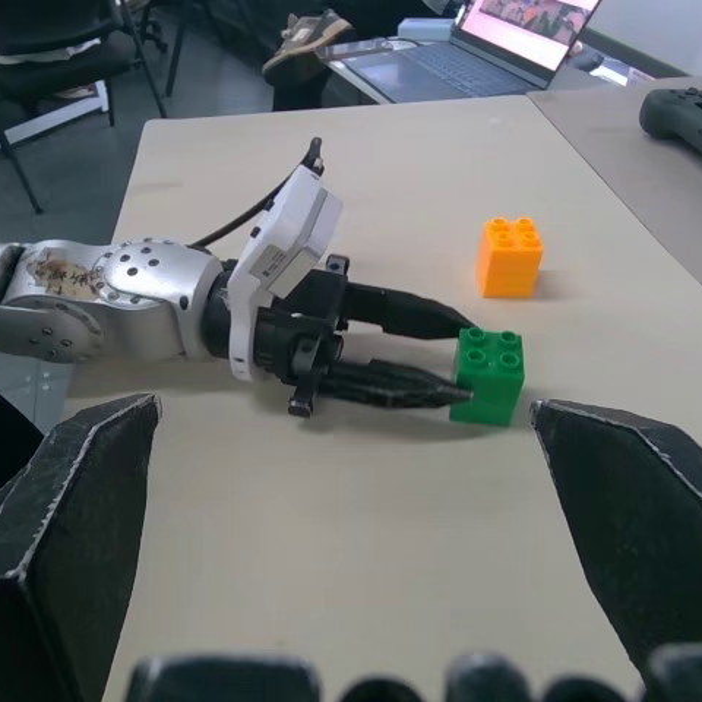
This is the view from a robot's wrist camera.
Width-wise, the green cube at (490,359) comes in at 0.03m.
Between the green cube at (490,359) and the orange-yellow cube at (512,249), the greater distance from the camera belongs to the orange-yellow cube.
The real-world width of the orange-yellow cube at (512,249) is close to 0.04m.
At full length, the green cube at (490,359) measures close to 0.05m.
